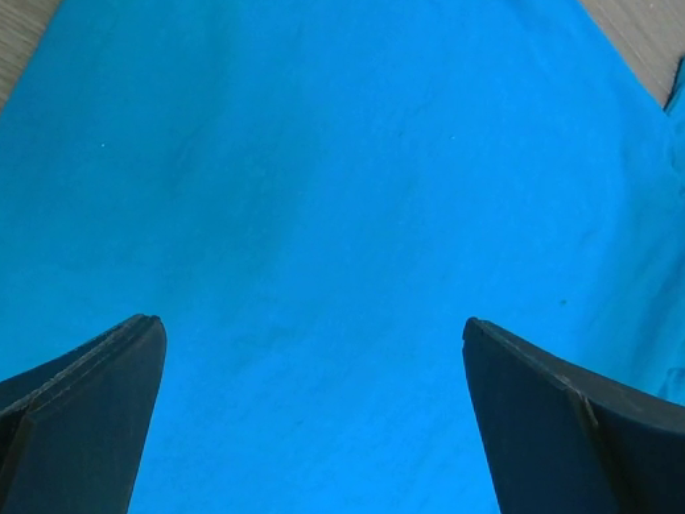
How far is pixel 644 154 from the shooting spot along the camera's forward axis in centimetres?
41.0

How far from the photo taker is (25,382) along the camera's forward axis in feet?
0.296

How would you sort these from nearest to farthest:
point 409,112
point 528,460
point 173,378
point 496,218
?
point 528,460 < point 173,378 < point 409,112 < point 496,218

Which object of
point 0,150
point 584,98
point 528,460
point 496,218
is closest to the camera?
point 528,460

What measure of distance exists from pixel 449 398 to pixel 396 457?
52 mm

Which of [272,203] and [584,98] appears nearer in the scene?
[272,203]

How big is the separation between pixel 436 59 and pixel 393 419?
0.215m

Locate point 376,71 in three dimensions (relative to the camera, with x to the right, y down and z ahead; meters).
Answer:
(0.018, -0.099, 0.278)

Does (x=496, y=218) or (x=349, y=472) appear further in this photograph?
(x=496, y=218)

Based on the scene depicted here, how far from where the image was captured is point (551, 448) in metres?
0.095

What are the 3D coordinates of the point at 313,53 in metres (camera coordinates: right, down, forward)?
(-0.014, -0.101, 0.258)

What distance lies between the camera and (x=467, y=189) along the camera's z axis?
32.3 cm

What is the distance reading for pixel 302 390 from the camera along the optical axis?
0.284 metres

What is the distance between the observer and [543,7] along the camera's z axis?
13.07 inches

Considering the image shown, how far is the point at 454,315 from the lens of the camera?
334 millimetres

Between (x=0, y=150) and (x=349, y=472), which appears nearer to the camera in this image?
(x=0, y=150)

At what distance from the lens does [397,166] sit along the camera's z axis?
294 millimetres

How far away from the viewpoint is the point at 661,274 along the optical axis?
445mm

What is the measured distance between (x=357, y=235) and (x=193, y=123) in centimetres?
10.5

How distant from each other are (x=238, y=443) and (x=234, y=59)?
0.192 metres

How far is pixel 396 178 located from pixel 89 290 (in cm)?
17.0

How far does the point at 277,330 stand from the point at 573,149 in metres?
0.246

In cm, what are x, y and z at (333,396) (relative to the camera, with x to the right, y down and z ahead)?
(-0.5, 8.0, 29.5)
